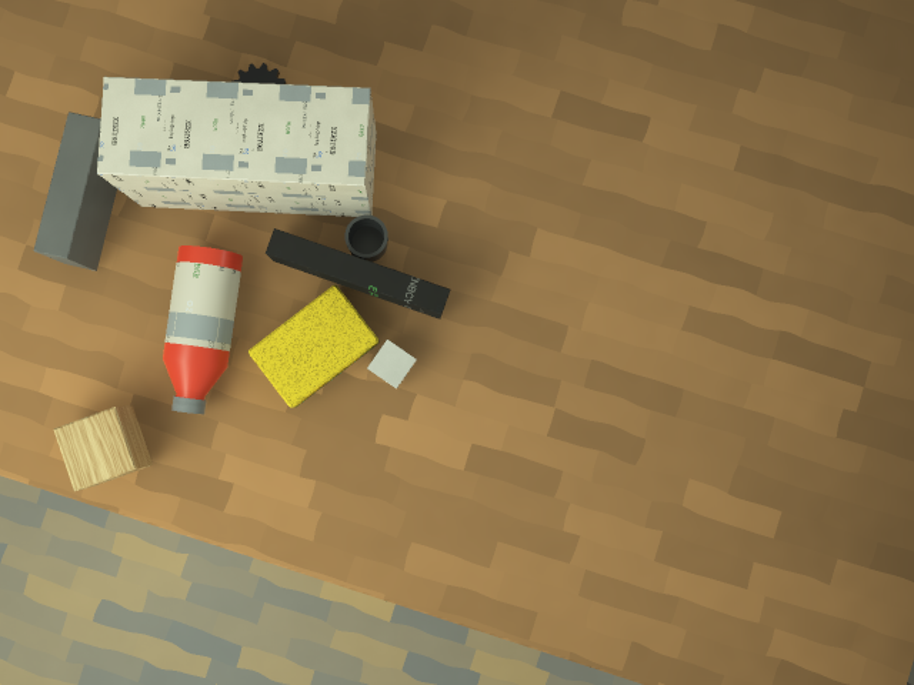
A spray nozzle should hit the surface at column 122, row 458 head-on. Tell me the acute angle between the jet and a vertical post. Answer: About 1°.
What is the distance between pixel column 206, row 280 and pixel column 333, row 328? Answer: About 12 centimeters.
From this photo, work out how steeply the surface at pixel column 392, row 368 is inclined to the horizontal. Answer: About 0°.
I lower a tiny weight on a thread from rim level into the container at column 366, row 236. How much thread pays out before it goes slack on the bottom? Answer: About 4 centimeters.
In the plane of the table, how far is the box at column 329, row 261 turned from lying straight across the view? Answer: About 19°.
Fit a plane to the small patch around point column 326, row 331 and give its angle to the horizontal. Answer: About 0°.
